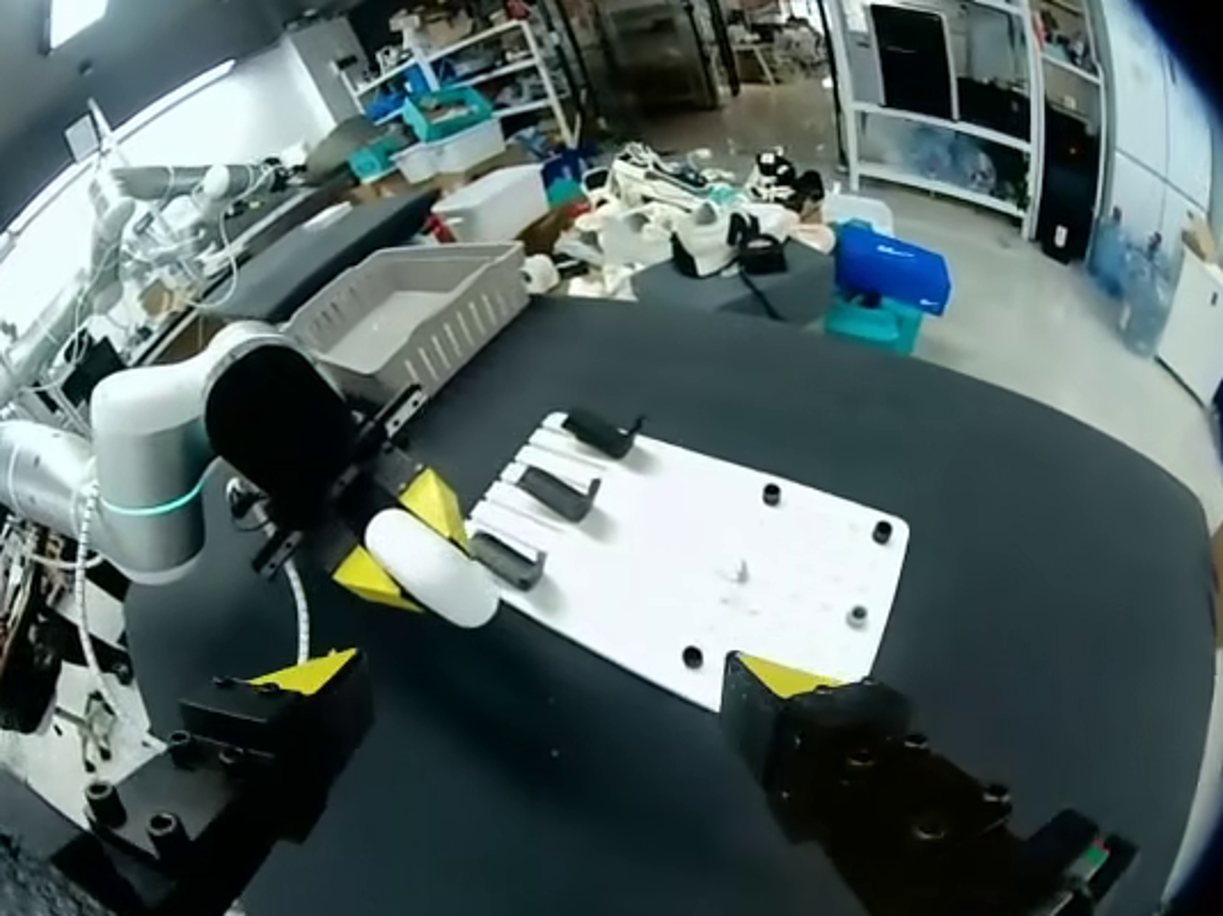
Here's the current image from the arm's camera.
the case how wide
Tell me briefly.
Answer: Just about 2.4cm.
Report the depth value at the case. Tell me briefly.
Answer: 16.1cm, roughly.
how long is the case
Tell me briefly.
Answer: Somewhere around 5.8cm.
